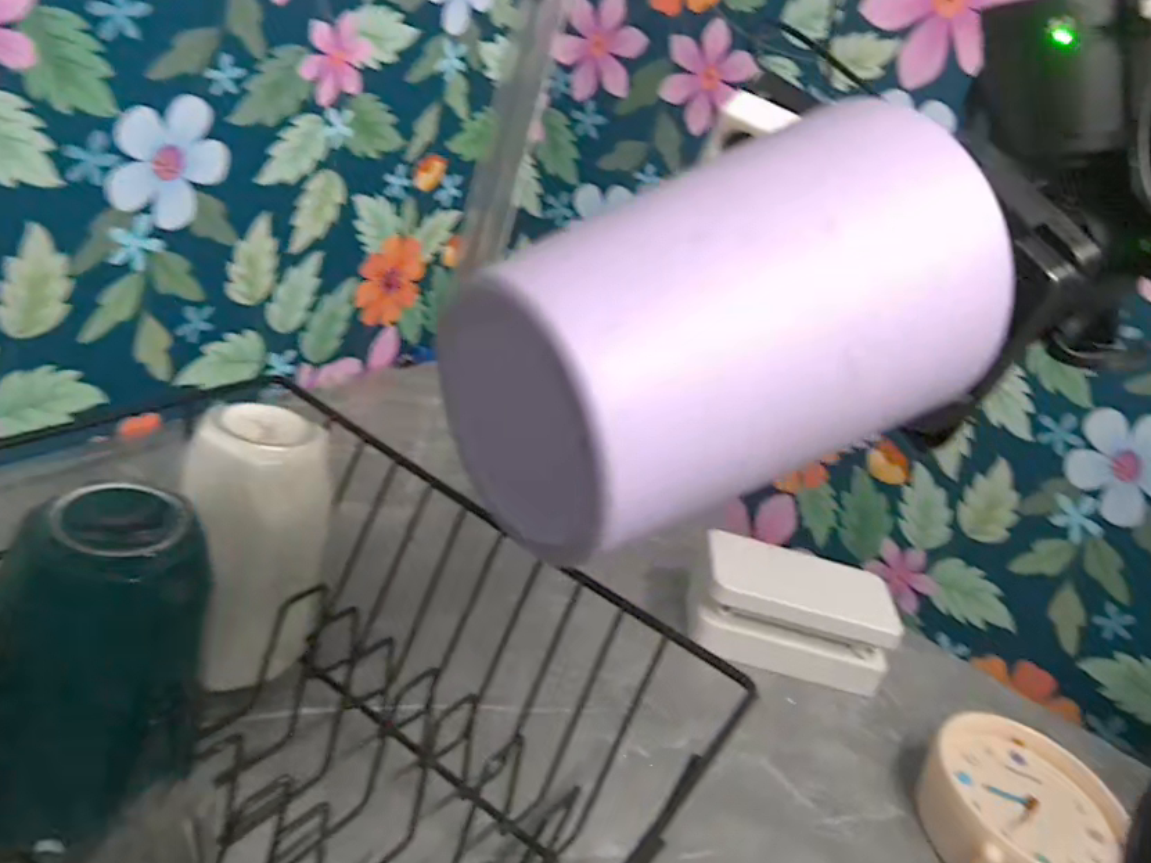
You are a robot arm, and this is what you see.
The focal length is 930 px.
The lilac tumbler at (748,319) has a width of sixty-seven millimetres.
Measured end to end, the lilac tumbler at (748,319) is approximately one hundred forty-two millimetres.
